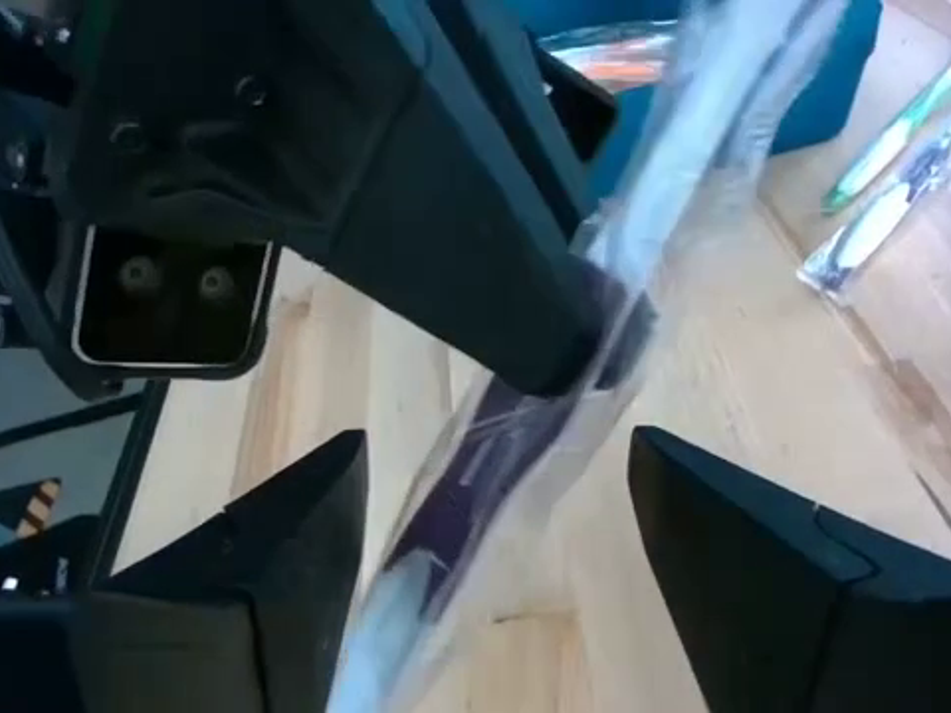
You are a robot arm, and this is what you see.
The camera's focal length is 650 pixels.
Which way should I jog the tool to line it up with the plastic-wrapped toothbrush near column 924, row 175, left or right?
right

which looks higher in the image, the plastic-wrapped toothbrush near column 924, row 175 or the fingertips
the plastic-wrapped toothbrush near column 924, row 175

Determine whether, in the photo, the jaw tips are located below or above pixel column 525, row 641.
above

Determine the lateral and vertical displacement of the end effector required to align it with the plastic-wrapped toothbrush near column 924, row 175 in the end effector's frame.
right 224 mm and up 26 mm

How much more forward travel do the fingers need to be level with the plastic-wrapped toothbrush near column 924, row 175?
approx. 234 mm

